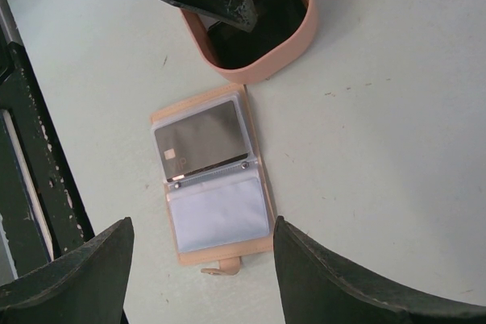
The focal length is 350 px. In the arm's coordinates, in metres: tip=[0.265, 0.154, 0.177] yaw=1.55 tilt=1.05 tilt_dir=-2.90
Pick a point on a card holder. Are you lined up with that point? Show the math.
Card holder: pixel (221, 212)
Where the gripper would land if lowered straight down: (285, 224)
Gap right in the picture ≈ -0.055 m
Gap up in the picture ≈ 0.012 m
Picture right, in the arm's axes = (cos(yaw), sin(yaw)) = (cos(1.55), sin(1.55)) = (0.021, 1.000)
Picture up, in the arm's axes = (-sin(yaw), cos(yaw)) = (-1.000, 0.021)
Move = gap right * picture right + gap up * picture up = -0.055 * (0.021, 1.000) + 0.012 * (-1.000, 0.021) = (-0.013, -0.055) m
New position = tip + move = (0.265, 0.154) + (-0.013, -0.055) = (0.252, 0.099) m
Length of the move = sqrt((-0.013)^2 + (-0.055)^2) = 0.057 m
Lined up (within 0.02 m)? 0.057 >= 0.02, so no
